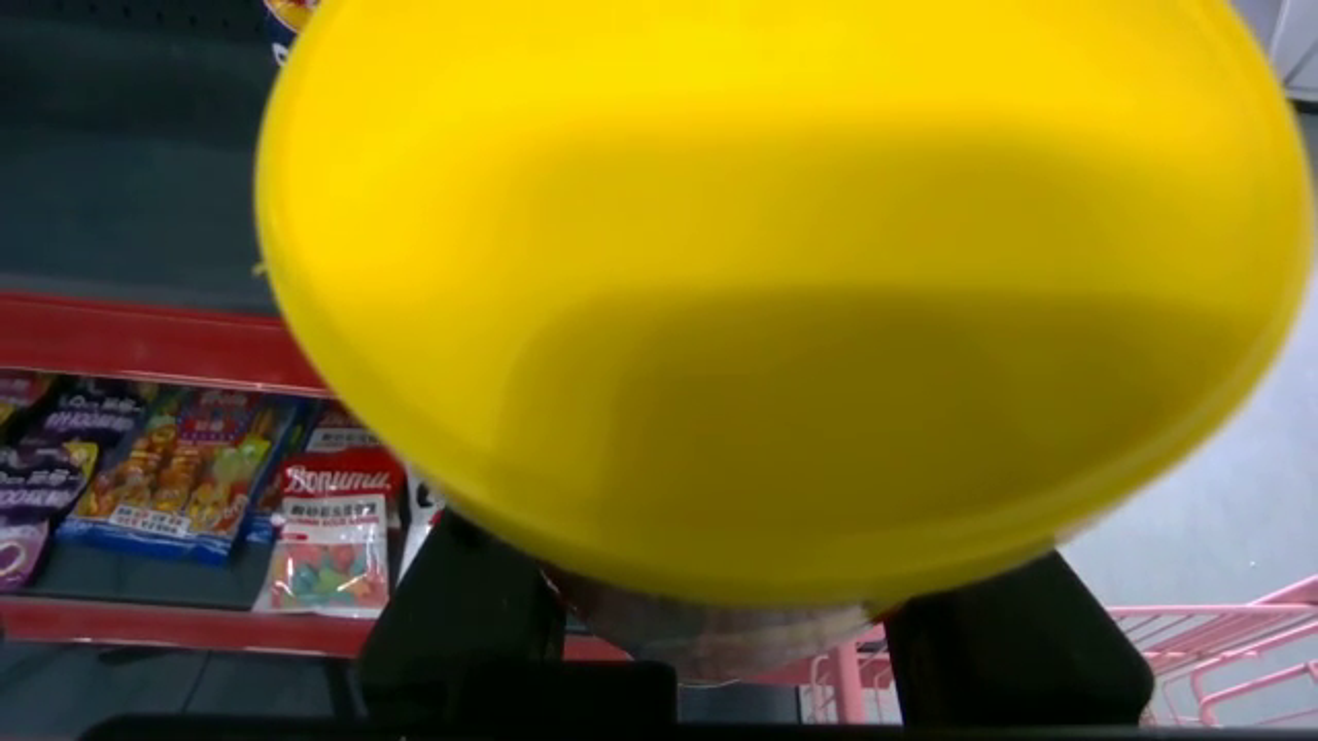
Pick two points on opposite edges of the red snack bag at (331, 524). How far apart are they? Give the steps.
Real span: about 15.8 cm
Edge pixels: (319, 613), (342, 454)
Apparent span = sqrt((342 - 319)^2 + (613 - 454)^2) = 161 px
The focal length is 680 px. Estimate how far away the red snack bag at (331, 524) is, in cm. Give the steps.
Depth = focal length * real span / apparent span = 680 * 15.8 / 161 = 66.7 cm
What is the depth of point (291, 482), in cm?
70.5
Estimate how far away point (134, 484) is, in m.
0.69
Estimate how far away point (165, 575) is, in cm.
66.1
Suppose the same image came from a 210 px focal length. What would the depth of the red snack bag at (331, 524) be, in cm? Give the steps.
Depth = focal length * real span / apparent span = 210 * 15.8 / 161 = 20.6 cm
